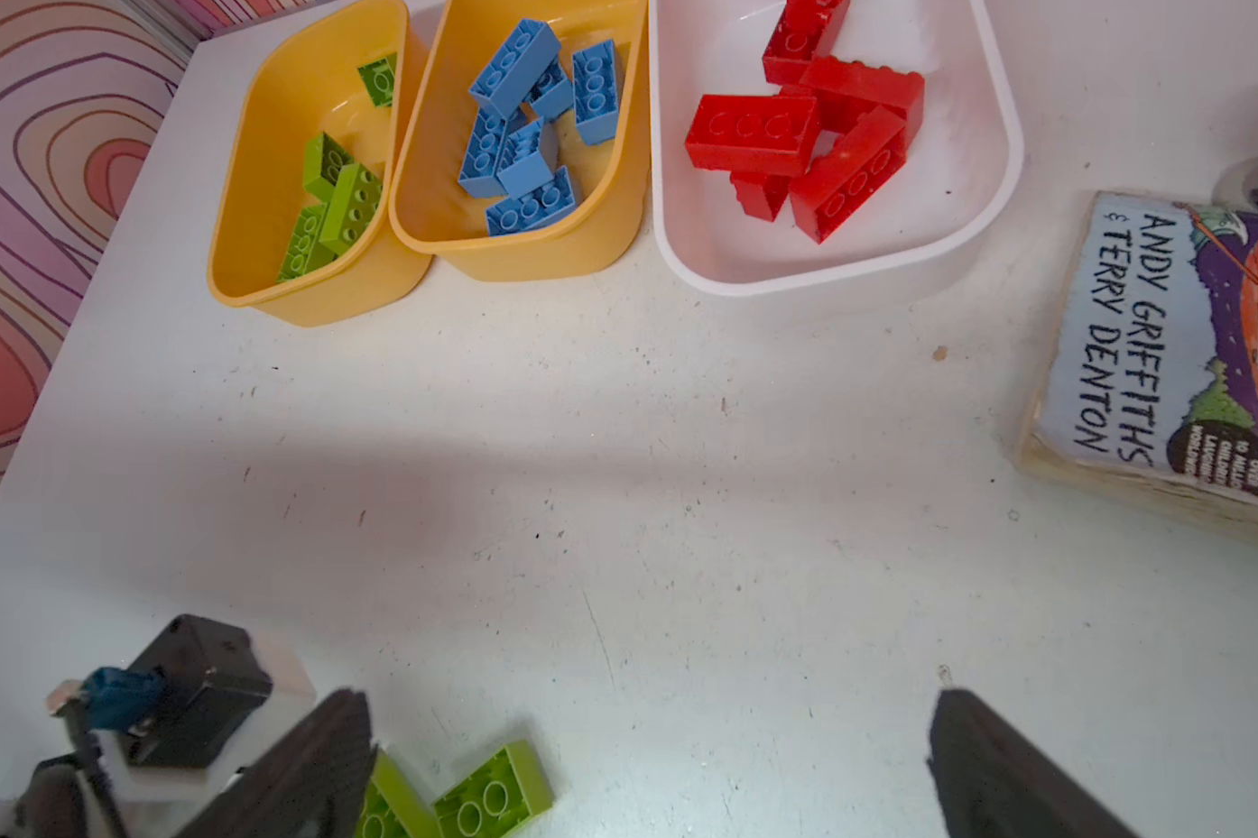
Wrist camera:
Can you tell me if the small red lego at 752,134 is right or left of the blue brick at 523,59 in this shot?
right
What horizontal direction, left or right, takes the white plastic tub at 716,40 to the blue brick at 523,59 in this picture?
left
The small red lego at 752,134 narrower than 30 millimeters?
no
